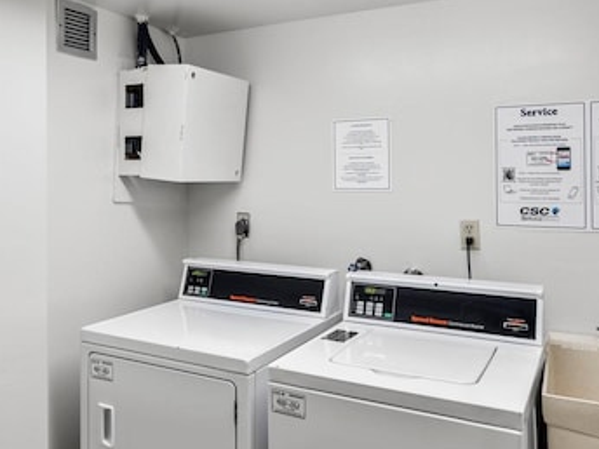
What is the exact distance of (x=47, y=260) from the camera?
2.16 m

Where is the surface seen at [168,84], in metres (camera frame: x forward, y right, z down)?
(2.40, -0.57, -0.60)

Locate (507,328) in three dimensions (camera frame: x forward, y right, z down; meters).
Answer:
(2.08, 0.71, 0.35)

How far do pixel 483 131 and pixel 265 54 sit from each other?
42.6 inches

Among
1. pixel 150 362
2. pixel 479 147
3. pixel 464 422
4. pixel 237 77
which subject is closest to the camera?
pixel 464 422

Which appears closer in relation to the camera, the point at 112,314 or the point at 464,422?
the point at 464,422

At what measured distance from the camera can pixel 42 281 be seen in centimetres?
212

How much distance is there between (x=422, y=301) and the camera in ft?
7.27

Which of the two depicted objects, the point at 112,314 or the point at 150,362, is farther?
the point at 112,314

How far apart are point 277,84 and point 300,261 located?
86cm

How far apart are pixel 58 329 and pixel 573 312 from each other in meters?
1.98

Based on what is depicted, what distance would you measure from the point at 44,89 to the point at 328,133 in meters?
1.24

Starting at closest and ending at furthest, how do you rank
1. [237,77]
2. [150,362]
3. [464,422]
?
[464,422] → [150,362] → [237,77]

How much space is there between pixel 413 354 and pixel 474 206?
77 centimetres

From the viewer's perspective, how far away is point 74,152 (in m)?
2.28

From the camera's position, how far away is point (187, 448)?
191 cm

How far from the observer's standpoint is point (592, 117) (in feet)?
7.26

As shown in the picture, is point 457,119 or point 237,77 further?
point 237,77

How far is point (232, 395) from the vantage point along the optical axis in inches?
72.0

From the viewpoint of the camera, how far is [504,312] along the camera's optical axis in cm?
210

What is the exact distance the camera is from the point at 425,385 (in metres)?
1.63

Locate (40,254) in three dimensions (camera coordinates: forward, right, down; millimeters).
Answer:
(2113, -978, 114)

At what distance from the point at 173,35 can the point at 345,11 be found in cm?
92
